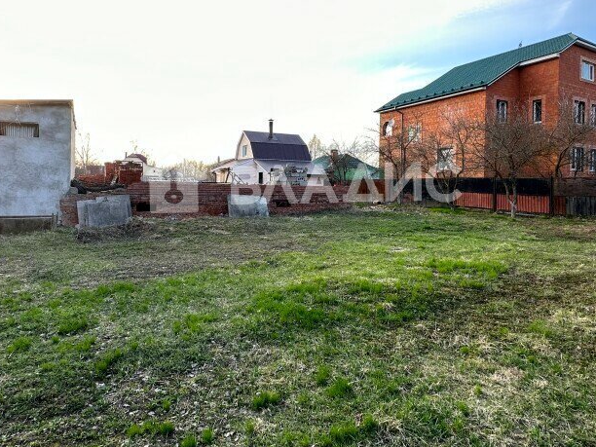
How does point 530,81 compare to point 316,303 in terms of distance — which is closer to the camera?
point 316,303

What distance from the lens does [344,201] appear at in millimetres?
14852

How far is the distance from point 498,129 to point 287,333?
13.8m

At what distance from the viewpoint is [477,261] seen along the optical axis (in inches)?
231

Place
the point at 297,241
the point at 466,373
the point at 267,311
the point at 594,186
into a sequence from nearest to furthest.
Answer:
the point at 466,373, the point at 267,311, the point at 297,241, the point at 594,186

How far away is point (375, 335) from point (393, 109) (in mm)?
21488

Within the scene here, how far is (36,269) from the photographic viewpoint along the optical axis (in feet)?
18.7

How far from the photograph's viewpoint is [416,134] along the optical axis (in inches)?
785

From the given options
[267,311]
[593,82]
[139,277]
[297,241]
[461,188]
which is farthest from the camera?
[593,82]

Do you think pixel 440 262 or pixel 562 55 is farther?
pixel 562 55

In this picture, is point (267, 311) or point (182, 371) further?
point (267, 311)

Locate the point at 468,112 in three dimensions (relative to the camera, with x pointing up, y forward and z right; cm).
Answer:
(518, 1933, 802)

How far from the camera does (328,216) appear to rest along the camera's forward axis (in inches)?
485

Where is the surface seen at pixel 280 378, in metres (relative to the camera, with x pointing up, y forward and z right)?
(-1.06, 2.82, -0.11)

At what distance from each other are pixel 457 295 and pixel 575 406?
199cm

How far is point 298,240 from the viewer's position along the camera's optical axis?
26.5 ft

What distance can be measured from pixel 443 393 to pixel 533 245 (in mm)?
5848

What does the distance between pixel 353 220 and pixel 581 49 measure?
1603cm

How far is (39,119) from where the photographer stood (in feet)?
34.1

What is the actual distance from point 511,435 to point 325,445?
0.99 metres

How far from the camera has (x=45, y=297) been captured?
14.5 ft

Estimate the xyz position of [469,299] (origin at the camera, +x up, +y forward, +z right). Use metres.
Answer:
(-0.79, 4.29, 1.79)

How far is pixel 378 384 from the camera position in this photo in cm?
269
